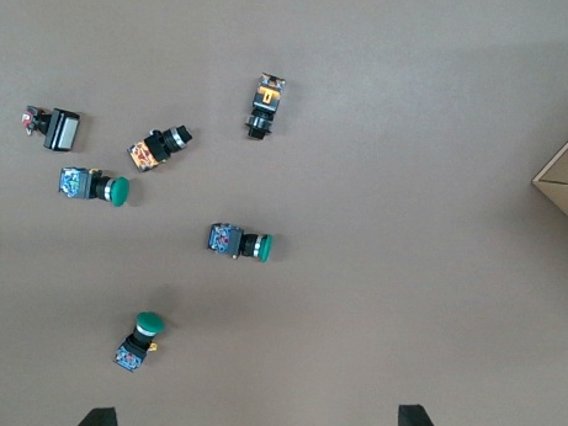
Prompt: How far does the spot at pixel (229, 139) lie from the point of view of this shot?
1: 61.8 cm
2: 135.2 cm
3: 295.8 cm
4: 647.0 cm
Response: 1

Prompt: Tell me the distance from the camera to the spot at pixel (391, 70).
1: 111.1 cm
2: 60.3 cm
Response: 2

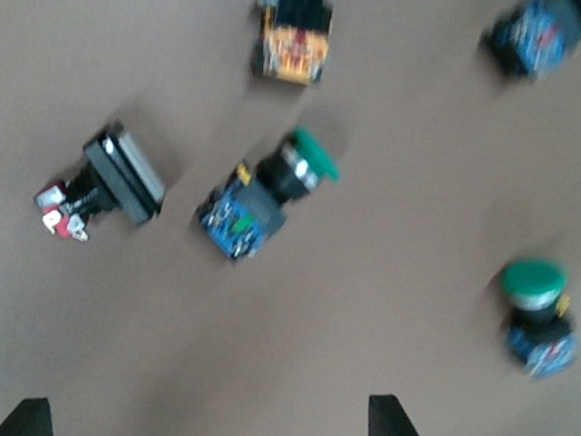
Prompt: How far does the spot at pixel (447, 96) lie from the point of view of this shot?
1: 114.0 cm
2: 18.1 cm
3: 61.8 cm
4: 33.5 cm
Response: 4

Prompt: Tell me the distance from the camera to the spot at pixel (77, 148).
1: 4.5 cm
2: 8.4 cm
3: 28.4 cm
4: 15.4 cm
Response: 3

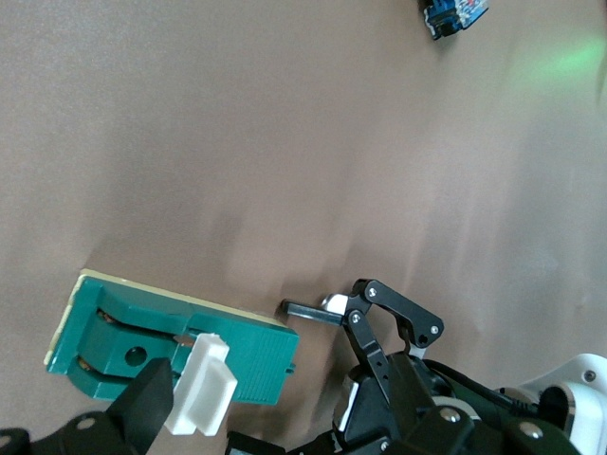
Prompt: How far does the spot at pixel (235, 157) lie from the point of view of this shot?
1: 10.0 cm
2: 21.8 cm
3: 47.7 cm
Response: 2

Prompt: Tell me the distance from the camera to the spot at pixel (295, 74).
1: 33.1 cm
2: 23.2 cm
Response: 2

